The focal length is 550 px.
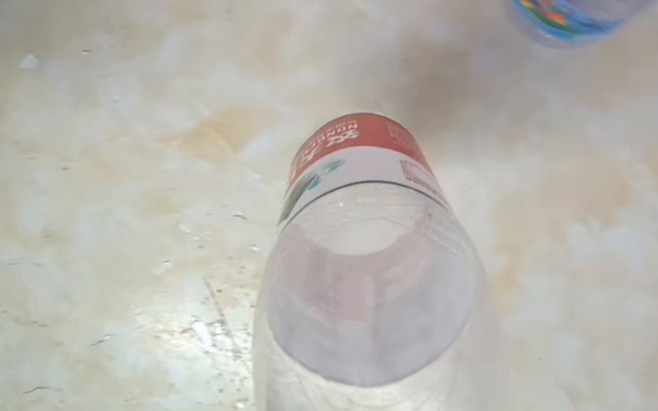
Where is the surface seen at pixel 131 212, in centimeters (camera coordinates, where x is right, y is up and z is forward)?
(-12.6, -0.3, 38.0)

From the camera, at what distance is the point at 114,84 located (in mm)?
376

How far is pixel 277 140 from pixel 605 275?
8.34 inches

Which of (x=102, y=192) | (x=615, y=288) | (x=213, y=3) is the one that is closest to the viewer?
(x=615, y=288)

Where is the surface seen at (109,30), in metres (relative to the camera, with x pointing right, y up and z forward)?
(-0.139, 0.106, 0.374)

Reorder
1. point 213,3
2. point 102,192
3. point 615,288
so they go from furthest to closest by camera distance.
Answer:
point 102,192, point 213,3, point 615,288

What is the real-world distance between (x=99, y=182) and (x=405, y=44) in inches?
8.54

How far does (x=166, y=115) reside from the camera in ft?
1.21

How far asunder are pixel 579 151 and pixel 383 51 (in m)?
0.13

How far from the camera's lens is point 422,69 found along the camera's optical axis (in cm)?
32.4

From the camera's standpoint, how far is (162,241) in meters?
0.38

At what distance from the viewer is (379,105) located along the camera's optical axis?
332mm

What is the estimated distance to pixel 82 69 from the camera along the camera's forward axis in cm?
38.1

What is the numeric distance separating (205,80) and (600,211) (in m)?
0.25

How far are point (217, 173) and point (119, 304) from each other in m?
0.11

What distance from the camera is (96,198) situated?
0.39 meters

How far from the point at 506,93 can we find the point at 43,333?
1.109 feet

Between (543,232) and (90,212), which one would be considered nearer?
(543,232)

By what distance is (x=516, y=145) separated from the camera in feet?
1.03

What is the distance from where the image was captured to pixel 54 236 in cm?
39.5

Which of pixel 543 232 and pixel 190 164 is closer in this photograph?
pixel 543 232

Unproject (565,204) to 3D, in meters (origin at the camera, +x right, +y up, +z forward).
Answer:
(0.140, 0.001, 0.308)

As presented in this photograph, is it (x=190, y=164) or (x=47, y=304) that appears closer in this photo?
(x=190, y=164)
